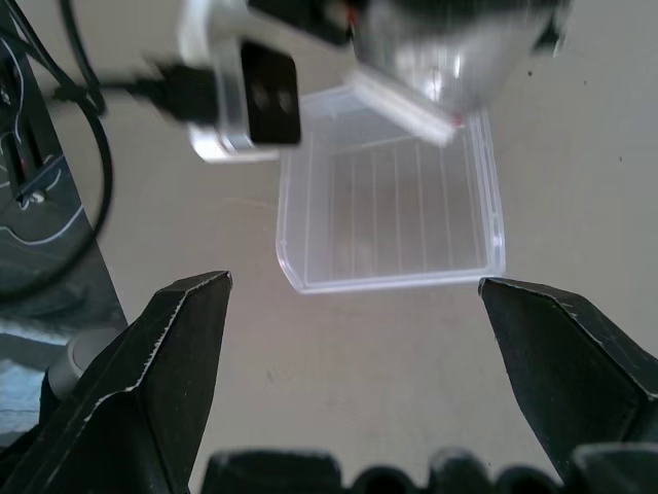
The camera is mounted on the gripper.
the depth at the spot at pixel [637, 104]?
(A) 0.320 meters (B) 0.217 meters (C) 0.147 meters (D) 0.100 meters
(B) 0.217 meters

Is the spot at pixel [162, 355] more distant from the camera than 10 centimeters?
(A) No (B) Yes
(A) No

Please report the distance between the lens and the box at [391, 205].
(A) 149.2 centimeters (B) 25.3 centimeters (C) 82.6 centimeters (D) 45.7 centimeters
(B) 25.3 centimeters

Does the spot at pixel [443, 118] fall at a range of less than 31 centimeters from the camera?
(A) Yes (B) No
(A) Yes

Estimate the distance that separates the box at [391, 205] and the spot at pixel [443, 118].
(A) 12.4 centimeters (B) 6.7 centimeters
(A) 12.4 centimeters

